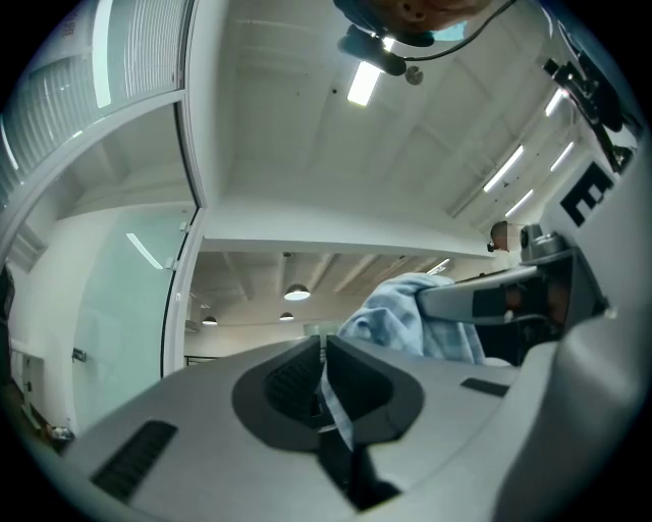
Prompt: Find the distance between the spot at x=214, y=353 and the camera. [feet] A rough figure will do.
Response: Around 13 ft

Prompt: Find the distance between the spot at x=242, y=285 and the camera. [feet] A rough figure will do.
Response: Around 15 ft

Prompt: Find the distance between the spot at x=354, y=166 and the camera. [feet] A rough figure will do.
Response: Around 8 ft

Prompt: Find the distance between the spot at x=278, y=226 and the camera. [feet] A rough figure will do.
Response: Around 5 ft

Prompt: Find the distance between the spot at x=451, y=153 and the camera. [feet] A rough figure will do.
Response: Around 7 ft

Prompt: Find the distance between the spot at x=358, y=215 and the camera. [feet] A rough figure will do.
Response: Around 6 ft

